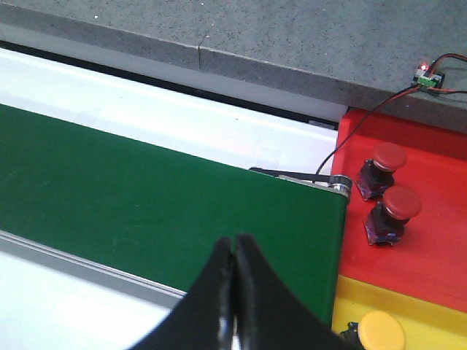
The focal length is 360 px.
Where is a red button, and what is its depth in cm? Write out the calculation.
Pixel: (403, 203)
Endpoints: (395, 186), (408, 218)
Span in pixels = √((408 - 395)² + (218 - 186)²) = 35 px
Actual span ≈ 3.6 cm
Distance from the camera = focal length × actual span / span in pixels = 360 × 3.6 / 35 = 37.0 cm
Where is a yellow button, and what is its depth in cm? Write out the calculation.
Pixel: (380, 331)
Endpoints: (358, 330), (402, 330)
Span in pixels = 402 - 358 = 44 px
Actual span ≈ 3.5 cm
Distance from the camera = focal length × actual span / span in pixels = 360 × 3.5 / 44 = 28.6 cm
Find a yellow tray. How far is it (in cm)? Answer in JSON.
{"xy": [433, 327], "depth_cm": 36.4}
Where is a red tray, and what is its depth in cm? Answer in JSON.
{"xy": [424, 267], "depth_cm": 40.4}
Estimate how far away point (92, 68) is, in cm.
60.4
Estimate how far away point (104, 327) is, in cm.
36.2
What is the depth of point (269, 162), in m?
0.496
